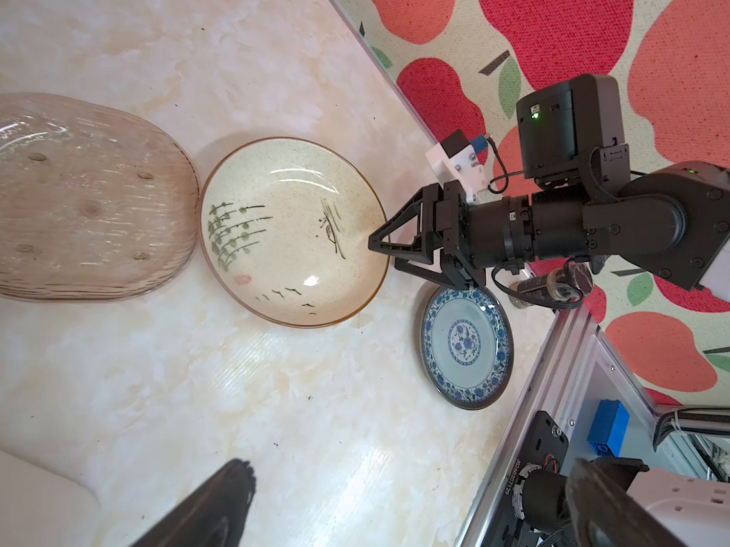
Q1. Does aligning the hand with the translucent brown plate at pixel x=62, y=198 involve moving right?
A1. no

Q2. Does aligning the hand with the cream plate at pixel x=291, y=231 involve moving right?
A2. no

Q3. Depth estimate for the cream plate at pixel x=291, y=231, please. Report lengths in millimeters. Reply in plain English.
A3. It's about 338 mm away.

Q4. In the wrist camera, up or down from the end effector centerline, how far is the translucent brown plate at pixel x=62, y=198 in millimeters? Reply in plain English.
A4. 33 mm up relative to the gripper axis.

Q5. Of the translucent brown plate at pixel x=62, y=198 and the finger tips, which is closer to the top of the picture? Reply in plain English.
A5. The translucent brown plate at pixel x=62, y=198 is closer to the top edge than the finger tips.

